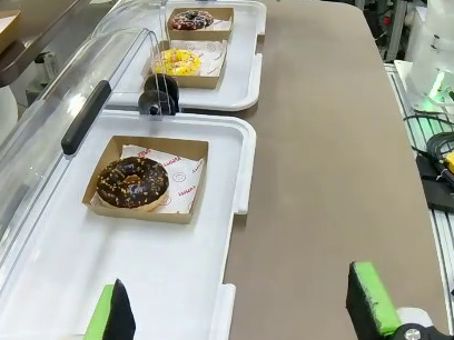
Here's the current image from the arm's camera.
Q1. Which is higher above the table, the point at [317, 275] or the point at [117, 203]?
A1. the point at [117, 203]

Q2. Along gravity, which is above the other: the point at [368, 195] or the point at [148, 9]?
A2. the point at [148, 9]

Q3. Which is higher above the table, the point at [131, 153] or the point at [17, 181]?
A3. the point at [17, 181]

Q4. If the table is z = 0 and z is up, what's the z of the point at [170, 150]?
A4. 0.9 inches

